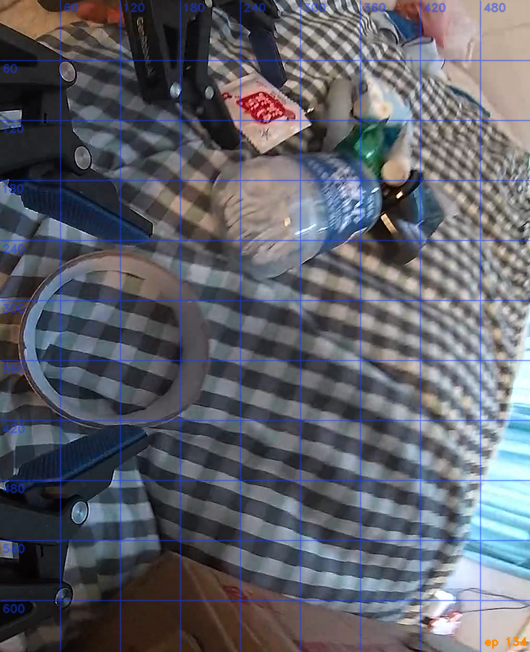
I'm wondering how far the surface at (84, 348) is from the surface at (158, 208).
roughly 8.3 centimetres

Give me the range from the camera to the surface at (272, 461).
roughly 16.5 centimetres

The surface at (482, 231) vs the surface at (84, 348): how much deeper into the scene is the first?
roughly 16.1 centimetres

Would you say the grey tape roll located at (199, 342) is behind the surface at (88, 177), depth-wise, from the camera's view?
yep

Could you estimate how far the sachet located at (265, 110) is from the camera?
roughly 19.3 centimetres

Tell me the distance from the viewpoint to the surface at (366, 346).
roughly 19.9 centimetres

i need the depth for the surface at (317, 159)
roughly 15.6 centimetres

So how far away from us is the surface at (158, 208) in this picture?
roughly 15.9 centimetres

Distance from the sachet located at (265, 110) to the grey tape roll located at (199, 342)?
roughly 17.0 centimetres

